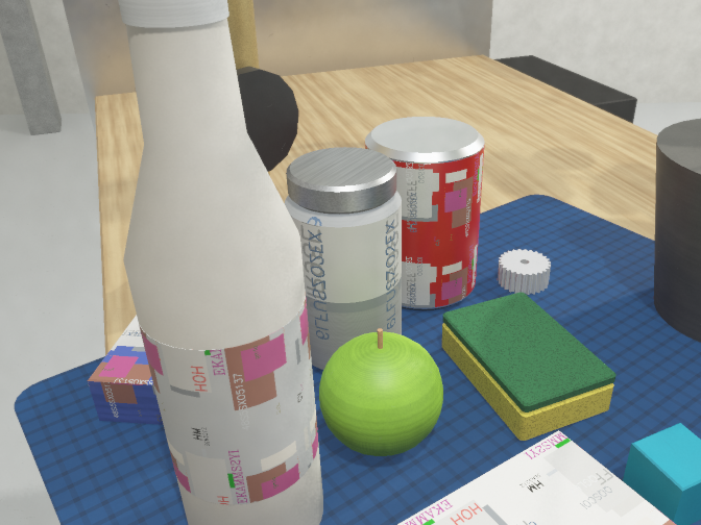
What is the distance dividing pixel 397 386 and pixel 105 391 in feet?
0.506

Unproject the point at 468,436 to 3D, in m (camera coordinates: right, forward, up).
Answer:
(0.061, 0.339, -0.089)

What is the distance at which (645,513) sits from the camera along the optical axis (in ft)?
0.847

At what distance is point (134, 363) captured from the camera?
1.175 feet

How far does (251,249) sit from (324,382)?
0.401 ft

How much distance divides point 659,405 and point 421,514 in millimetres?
165

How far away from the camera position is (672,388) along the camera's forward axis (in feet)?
1.189

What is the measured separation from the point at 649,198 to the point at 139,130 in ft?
1.789

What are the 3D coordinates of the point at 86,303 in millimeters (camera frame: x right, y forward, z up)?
(-756, 1971, -118)

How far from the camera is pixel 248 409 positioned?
239 millimetres

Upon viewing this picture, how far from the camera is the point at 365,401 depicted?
30.0cm

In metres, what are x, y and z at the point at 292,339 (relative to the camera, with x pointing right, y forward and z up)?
(-0.020, 0.239, -0.027)

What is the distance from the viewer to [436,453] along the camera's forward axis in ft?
1.084

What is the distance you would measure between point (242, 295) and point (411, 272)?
0.217 metres

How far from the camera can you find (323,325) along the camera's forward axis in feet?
1.195

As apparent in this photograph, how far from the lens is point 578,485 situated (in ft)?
0.891

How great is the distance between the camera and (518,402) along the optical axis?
1.064 feet
